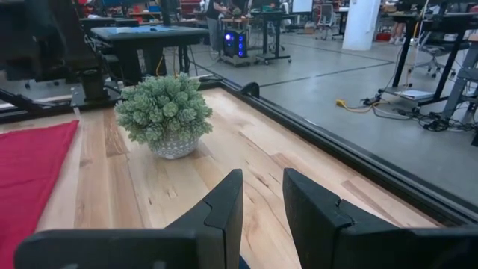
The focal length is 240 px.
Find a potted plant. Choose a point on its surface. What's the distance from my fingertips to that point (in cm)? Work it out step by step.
Where the fingertips would meet: pixel (262, 176), depth ~ 10.9 cm
Potted plant: pixel (163, 111), depth ~ 35.4 cm
Ahead = object depth - fingertip depth = 35.4 - 10.9 = 24.5 cm
Right of the fingertips ~ -12.2 cm
Down from the fingertips ~ -5.3 cm
Total distance = sqrt(ahead**2 + right**2 + down**2) = sqrt(24.5**2 + (-12.2)**2 + (-5.3)**2) = 27.9 cm
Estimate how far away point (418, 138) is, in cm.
215.6
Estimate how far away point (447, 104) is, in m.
2.287
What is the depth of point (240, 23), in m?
4.268
